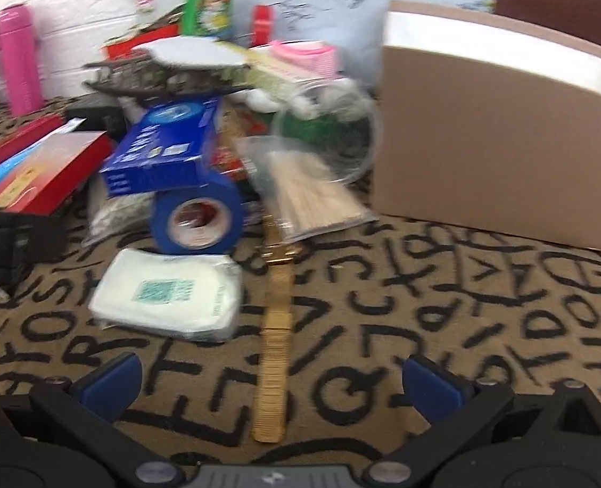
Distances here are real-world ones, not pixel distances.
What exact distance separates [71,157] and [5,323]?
12.6cm

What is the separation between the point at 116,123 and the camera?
0.346 metres

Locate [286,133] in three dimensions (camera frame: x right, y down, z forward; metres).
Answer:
(-0.010, -0.082, 0.289)

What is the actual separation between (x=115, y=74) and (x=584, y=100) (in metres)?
0.311

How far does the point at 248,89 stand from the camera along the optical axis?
0.908ft

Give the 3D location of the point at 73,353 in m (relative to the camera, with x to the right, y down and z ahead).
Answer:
(-0.118, 0.056, 0.177)

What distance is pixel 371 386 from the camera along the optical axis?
0.552 feet

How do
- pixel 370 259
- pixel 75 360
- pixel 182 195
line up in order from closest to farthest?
pixel 75 360 → pixel 182 195 → pixel 370 259

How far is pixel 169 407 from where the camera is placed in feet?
0.516

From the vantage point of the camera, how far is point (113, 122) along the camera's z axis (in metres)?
0.346

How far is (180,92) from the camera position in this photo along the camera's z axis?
0.265m

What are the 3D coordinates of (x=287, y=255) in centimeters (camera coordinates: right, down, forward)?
(-0.8, 0.7, 22.8)

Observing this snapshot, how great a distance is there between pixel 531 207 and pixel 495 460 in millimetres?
225

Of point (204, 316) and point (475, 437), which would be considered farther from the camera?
point (204, 316)

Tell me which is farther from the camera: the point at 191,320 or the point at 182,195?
the point at 182,195

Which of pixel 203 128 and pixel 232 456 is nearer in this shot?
pixel 232 456

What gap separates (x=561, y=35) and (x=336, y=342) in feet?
1.451

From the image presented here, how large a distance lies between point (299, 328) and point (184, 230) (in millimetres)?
93

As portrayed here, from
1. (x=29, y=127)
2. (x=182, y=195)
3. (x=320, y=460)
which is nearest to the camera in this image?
(x=320, y=460)

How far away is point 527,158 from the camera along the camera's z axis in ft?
0.692

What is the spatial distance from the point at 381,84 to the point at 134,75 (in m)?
0.176

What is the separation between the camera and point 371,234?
252 millimetres

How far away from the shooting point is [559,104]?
0.594ft
